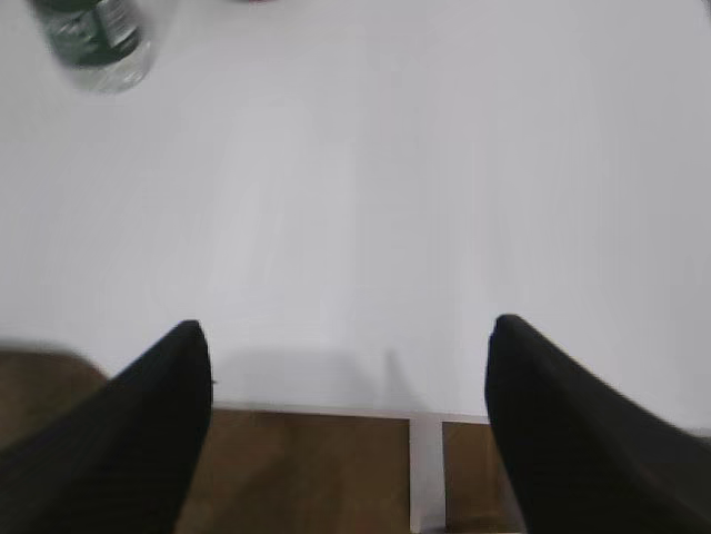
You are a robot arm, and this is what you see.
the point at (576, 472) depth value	3.1 in.
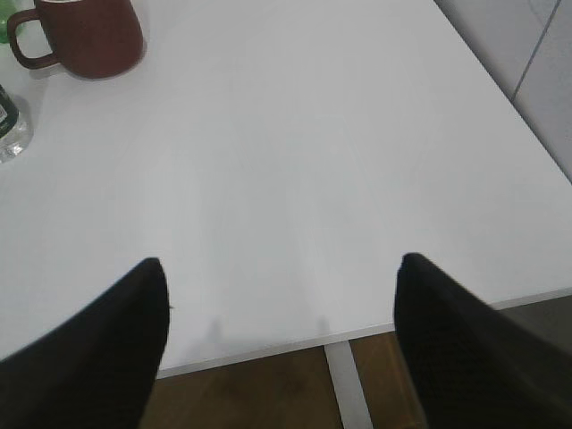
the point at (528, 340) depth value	3.1 in.
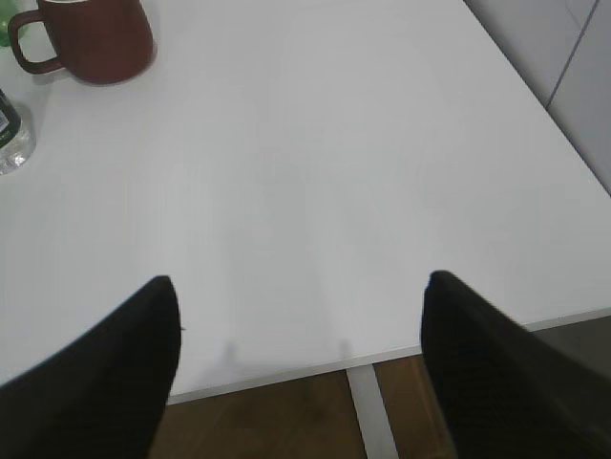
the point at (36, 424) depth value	2.5 in.
